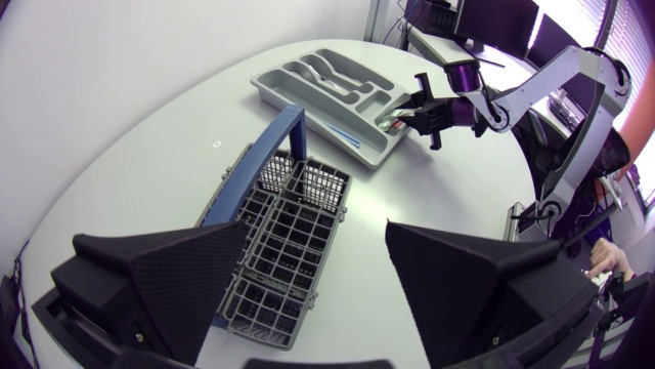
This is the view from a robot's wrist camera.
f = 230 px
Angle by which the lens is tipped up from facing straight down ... 33 deg
